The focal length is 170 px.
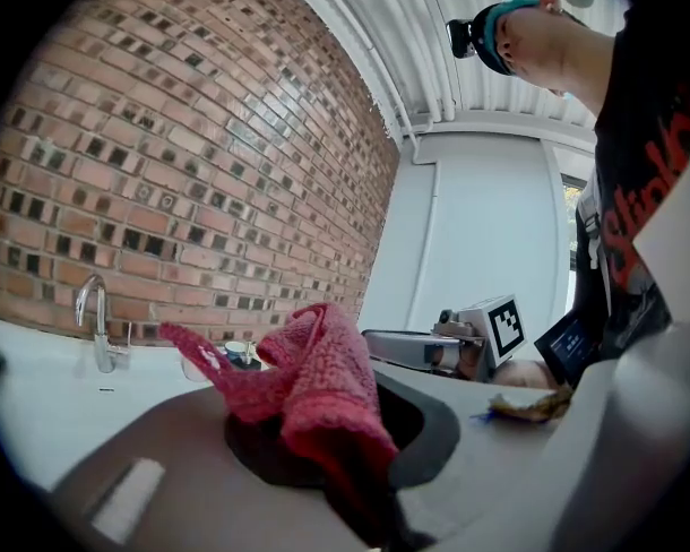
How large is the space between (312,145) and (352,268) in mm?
765

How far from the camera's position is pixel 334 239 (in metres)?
0.94

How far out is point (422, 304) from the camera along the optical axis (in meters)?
1.13

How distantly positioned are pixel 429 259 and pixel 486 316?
3.725 feet

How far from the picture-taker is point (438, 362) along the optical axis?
0.15m

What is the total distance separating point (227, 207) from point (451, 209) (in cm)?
139.8

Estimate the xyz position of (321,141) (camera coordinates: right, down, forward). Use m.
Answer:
(-0.121, -0.649, 0.700)

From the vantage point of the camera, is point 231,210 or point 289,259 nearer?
point 231,210

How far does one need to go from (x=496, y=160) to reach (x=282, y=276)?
1.84m

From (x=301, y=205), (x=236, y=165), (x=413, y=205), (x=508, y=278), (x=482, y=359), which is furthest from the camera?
(x=413, y=205)

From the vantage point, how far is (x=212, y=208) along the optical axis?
17.17 inches

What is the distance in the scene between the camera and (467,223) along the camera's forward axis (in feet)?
3.44

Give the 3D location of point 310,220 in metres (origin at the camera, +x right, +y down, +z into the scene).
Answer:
(-0.163, -0.262, 0.772)

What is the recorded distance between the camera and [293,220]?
2.284ft

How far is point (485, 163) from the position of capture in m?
1.01

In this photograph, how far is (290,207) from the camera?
0.67 meters

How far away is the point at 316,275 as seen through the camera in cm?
88.5

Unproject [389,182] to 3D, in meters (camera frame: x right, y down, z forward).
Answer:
(0.390, -0.834, 1.370)

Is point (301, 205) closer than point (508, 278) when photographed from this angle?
Yes

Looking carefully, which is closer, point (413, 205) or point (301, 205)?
point (301, 205)

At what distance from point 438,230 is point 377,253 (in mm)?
525

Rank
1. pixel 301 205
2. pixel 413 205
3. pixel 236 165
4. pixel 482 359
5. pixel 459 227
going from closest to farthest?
1. pixel 482 359
2. pixel 236 165
3. pixel 301 205
4. pixel 459 227
5. pixel 413 205

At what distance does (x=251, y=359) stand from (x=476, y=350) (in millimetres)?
515
